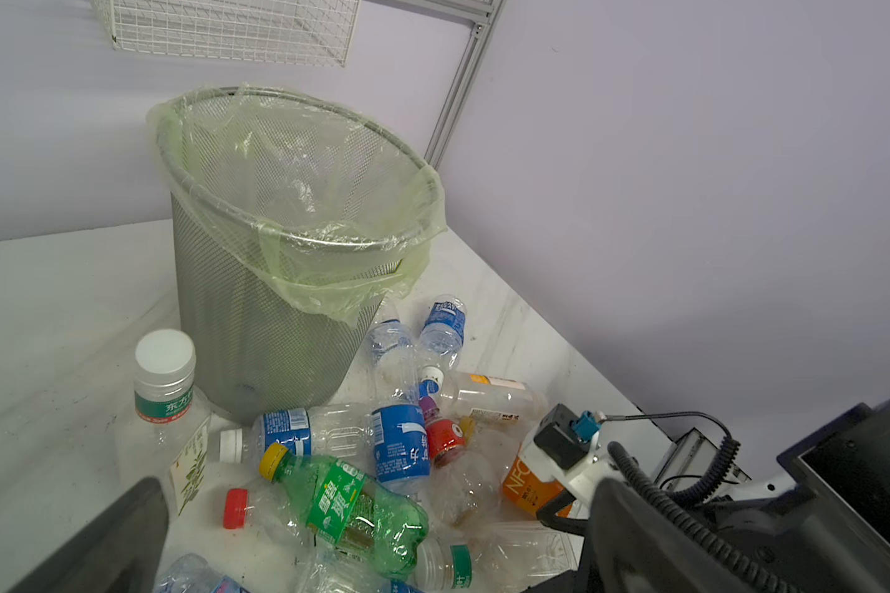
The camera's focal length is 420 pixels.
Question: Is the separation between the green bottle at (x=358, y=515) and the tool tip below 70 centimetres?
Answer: Yes

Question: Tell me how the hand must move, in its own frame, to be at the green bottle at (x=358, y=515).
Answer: Left by 18 millimetres / down by 262 millimetres / forward by 177 millimetres

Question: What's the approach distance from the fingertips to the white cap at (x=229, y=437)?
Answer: 250 millimetres

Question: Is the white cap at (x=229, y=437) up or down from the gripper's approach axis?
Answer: Down

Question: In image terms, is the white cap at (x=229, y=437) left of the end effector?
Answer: Yes

